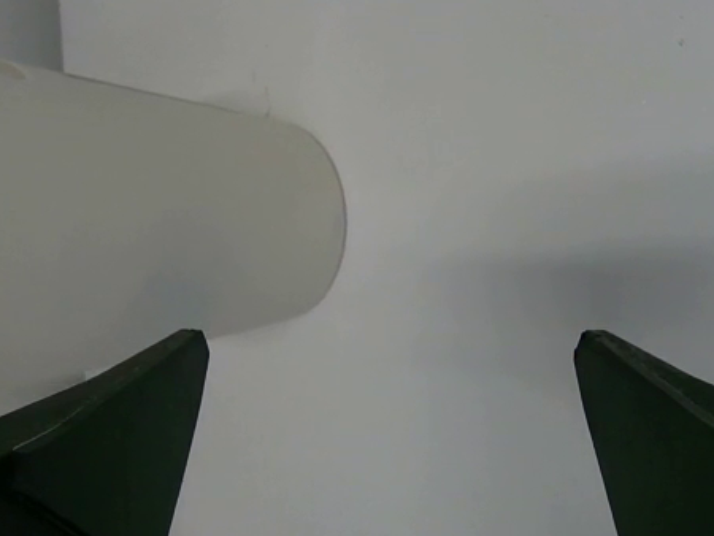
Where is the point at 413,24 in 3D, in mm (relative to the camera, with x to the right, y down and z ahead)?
(37, -161, 405)

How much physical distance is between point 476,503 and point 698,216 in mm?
224

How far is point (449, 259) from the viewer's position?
15.70 inches

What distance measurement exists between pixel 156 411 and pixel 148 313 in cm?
24.1

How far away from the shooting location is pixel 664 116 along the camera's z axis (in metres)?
0.305

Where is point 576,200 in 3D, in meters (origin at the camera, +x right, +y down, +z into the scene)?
(0.122, -0.038, 0.339)

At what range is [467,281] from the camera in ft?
1.284

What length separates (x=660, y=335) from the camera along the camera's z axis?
31.4 cm

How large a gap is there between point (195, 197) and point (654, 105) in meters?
0.252

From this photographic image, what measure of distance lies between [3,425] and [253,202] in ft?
0.997

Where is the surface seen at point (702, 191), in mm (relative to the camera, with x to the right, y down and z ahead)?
(171, -38, 296)

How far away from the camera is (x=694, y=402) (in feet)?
0.303

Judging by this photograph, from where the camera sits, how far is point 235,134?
0.403m

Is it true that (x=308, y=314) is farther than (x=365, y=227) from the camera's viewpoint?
Yes

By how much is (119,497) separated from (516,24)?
0.335 metres

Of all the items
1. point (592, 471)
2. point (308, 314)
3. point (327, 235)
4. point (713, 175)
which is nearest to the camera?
point (713, 175)

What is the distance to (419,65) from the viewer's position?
1.326 feet

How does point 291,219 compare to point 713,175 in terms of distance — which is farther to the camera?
point 291,219

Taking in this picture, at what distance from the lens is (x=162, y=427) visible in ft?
0.410

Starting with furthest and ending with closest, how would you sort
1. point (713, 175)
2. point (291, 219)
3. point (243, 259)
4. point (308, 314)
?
point (308, 314), point (291, 219), point (243, 259), point (713, 175)

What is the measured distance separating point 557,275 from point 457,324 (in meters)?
0.077

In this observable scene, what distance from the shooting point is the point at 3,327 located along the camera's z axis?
0.948ft

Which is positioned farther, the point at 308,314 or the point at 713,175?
the point at 308,314
